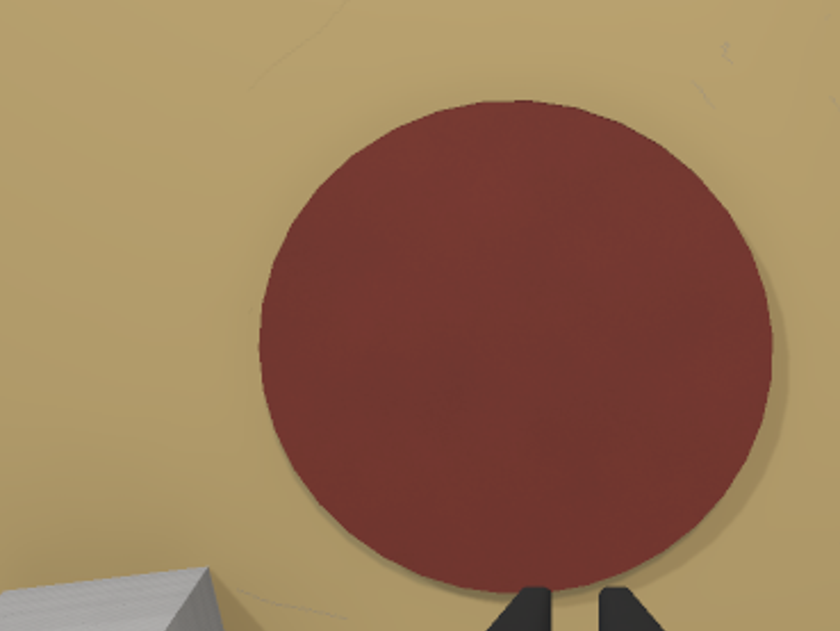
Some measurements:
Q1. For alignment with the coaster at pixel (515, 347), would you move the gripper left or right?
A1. left

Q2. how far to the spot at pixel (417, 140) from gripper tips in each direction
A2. 1 in to the left / 2 in up / 3 in forward

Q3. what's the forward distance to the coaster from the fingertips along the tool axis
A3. 3 in

